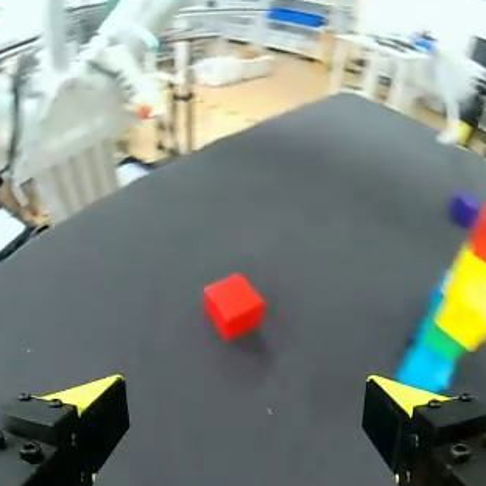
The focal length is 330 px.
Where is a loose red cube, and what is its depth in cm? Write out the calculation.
Position in the image: (235, 304)
Endpoints: (222, 279), (248, 332)
Size in the image = √((248 - 222)² + (332 - 279)²) = 59 px
Real size ≈ 4.3 cm
Distance from the camera = focal length × real size / size in the image = 330 × 4.3 / 59 = 24.1 cm
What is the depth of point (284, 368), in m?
0.224
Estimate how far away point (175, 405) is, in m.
0.197
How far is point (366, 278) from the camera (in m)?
0.289
